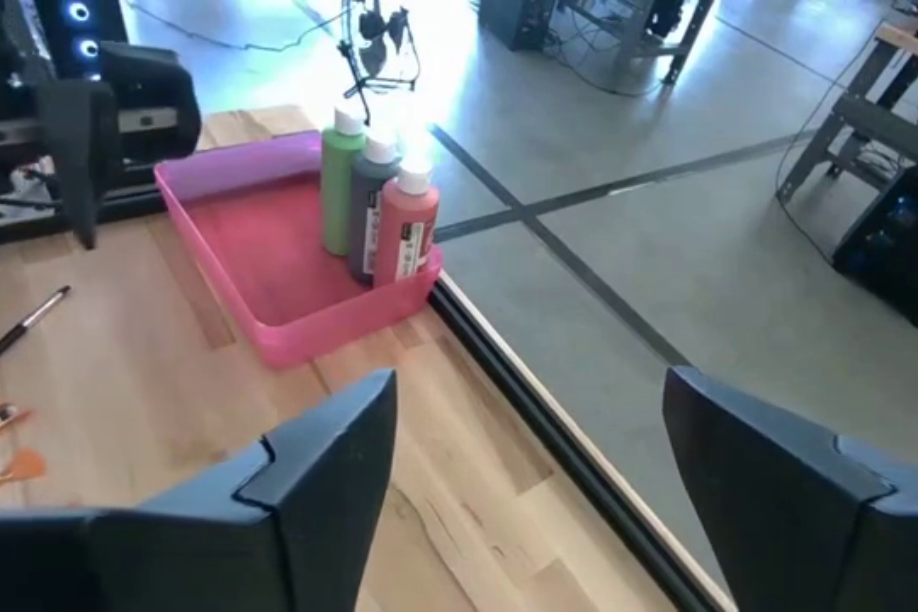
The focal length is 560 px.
Which of the red bottle or the pink tray is the shorter distance from the camera?
The red bottle.
check: width of the red bottle < 80 millimeters? Return a boolean.
True
